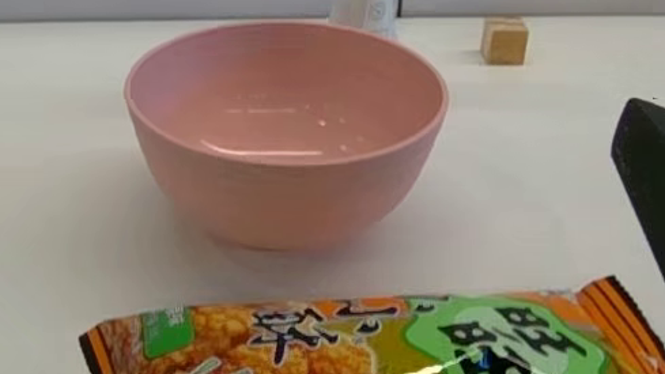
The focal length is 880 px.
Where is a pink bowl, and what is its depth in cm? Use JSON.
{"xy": [287, 110], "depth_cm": 47.9}
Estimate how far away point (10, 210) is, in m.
0.45
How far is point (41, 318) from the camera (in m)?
0.38
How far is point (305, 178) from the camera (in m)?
0.35
